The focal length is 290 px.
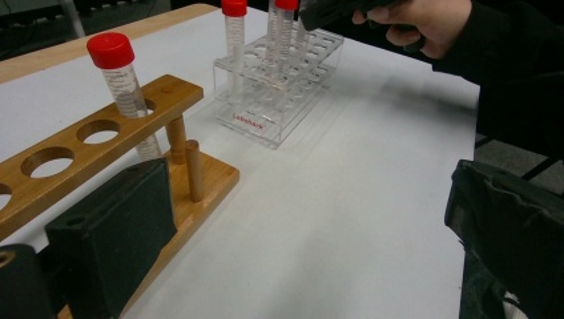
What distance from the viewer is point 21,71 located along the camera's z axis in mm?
384

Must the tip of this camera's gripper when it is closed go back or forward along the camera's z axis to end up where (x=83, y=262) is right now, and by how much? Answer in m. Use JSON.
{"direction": "back", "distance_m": 0.057}

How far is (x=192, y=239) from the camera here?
0.22 metres

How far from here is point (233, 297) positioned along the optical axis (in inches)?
7.59

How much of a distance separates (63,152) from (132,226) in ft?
0.40

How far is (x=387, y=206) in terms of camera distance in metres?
0.26

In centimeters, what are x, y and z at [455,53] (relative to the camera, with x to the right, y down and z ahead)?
(19.4, -11.9, 32.1)

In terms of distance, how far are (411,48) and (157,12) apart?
2335mm

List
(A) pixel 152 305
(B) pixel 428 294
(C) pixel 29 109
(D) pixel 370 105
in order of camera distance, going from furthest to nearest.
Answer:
(D) pixel 370 105 → (C) pixel 29 109 → (B) pixel 428 294 → (A) pixel 152 305

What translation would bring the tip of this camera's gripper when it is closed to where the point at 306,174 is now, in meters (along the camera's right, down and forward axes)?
(0.014, 0.007, 0.168)

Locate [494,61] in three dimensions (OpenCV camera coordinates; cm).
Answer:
(23.6, -10.9, 31.9)

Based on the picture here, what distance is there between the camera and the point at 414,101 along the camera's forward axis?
40.3 cm

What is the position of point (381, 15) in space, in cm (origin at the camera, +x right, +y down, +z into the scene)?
(9.9, -14.6, 28.8)

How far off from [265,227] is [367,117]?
20.8cm

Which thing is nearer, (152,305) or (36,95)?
(152,305)

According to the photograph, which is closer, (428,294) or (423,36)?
(428,294)

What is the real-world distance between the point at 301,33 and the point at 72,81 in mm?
281

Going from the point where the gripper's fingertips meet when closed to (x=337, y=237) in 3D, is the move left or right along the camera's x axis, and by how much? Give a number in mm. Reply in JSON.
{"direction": "right", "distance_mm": 35}

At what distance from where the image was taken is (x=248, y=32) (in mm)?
513

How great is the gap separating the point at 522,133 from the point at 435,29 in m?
1.19

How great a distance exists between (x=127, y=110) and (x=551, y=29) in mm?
408

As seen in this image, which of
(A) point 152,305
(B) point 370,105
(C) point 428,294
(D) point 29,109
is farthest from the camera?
(B) point 370,105

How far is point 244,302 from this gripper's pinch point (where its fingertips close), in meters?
0.12

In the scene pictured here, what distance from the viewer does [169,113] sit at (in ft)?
0.63

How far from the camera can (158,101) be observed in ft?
0.64

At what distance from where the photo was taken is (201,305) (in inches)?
7.35

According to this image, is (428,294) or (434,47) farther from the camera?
(434,47)
